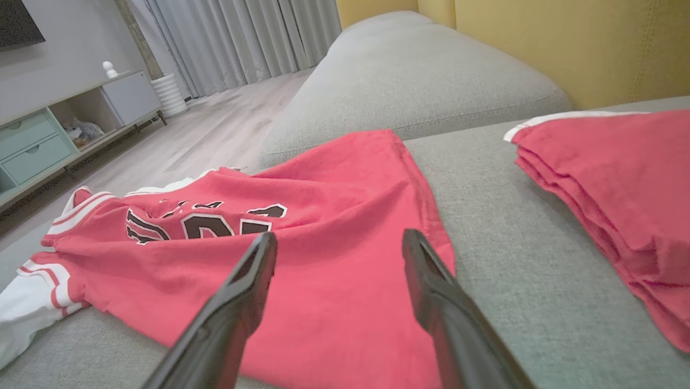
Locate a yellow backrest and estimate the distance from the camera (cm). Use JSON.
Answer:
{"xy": [560, 22], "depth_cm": 54.6}

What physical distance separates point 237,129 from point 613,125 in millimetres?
2126

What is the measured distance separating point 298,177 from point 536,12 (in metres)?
0.632

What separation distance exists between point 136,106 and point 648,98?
2.984 metres

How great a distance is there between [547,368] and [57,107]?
303.8 centimetres

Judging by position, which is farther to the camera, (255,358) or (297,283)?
(297,283)

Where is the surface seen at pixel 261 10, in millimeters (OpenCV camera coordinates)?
(-860, -1892, 3270)

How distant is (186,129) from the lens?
2.477 meters

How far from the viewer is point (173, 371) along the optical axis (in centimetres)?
5.8

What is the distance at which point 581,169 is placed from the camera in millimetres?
177

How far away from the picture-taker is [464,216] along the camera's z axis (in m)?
0.210

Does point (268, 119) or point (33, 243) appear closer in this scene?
point (33, 243)

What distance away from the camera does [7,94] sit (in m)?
1.858

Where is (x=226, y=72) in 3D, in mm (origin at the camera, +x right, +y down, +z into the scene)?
(-1356, -1396, 3587)

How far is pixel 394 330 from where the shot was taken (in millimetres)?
143

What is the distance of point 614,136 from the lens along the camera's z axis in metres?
0.190

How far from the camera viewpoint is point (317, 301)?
171 millimetres
